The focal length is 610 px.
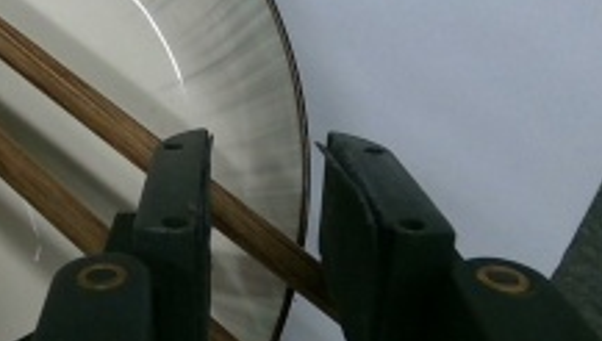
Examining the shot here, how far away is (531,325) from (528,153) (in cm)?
11.0

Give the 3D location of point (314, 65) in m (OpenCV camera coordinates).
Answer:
(0.003, -0.027, 0.158)

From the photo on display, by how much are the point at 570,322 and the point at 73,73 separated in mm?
109

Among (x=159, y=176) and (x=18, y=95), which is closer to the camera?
(x=159, y=176)

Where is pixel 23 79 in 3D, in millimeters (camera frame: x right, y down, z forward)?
(-63, -21, 130)

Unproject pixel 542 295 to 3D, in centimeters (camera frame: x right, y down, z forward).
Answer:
(2.6, 1.4, 7.2)

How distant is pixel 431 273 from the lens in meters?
0.08

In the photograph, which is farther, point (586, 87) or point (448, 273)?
point (586, 87)

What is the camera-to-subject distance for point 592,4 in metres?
0.18

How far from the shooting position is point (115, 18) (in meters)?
0.14

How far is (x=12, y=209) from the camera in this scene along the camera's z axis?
126 mm

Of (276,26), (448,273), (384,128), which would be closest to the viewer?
(448,273)

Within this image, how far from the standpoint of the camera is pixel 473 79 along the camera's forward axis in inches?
6.61

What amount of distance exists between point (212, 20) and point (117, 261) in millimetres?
75

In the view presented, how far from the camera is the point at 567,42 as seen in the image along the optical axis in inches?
6.93

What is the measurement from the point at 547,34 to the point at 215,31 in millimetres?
96

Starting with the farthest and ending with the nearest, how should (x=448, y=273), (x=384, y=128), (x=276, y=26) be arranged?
(x=384, y=128), (x=276, y=26), (x=448, y=273)

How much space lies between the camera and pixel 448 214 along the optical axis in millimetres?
160

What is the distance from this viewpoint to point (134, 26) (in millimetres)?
136

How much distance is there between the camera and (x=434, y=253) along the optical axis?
0.256ft

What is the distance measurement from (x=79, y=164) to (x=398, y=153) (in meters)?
0.08

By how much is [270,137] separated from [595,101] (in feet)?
0.32

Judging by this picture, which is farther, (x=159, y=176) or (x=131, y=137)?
(x=131, y=137)
